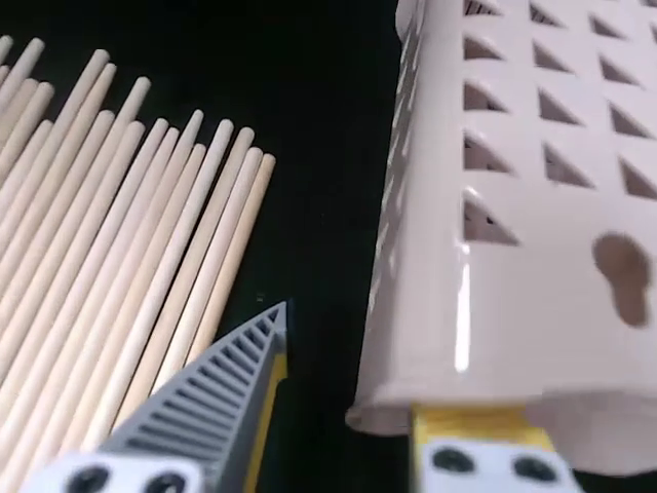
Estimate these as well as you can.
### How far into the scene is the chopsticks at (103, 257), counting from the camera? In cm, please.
roughly 15.8 cm

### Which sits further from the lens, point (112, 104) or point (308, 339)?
point (112, 104)

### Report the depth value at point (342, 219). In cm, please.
roughly 17.2 cm

